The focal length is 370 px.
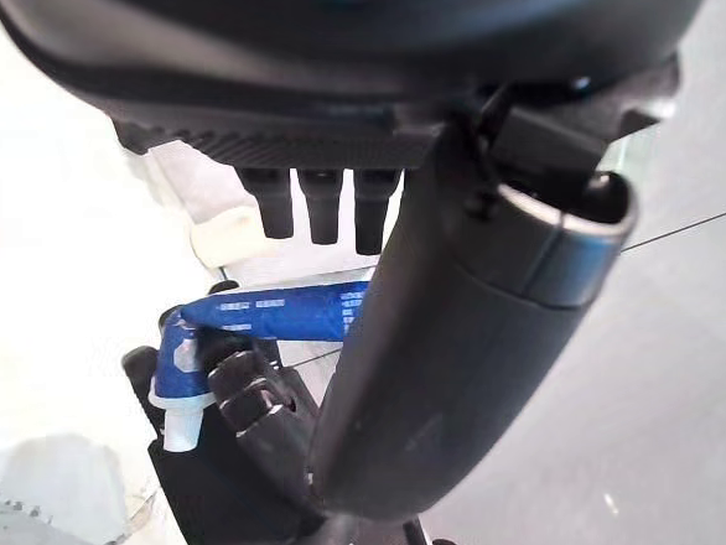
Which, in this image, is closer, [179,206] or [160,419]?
[160,419]

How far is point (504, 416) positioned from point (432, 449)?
0.052 feet

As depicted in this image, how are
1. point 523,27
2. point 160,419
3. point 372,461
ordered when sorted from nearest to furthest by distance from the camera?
point 523,27, point 372,461, point 160,419

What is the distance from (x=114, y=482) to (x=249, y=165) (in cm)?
38.5

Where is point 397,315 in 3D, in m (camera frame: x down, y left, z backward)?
(0.008, -0.006, -0.066)

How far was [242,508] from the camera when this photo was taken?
0.17 m

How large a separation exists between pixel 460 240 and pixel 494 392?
28mm

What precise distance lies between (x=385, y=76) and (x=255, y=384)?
0.14m

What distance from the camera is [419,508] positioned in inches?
3.41

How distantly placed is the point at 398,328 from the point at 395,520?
0.191 feet

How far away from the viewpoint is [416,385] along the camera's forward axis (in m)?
0.07

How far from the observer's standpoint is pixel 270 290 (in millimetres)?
165

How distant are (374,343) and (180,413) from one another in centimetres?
14.6

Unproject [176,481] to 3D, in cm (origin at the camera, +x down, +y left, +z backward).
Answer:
(10.3, 9.2, -17.9)

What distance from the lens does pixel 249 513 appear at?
0.564 ft

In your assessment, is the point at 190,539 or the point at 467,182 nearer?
the point at 467,182

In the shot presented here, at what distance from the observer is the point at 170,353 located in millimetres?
176

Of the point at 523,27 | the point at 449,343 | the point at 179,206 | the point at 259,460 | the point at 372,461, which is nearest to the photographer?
the point at 523,27

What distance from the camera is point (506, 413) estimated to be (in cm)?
6.8

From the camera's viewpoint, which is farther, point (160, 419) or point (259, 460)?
point (160, 419)

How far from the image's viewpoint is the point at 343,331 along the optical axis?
14.6 cm

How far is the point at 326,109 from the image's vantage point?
0.05 metres

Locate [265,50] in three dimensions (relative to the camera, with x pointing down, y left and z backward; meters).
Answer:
(-0.026, 0.011, -0.045)
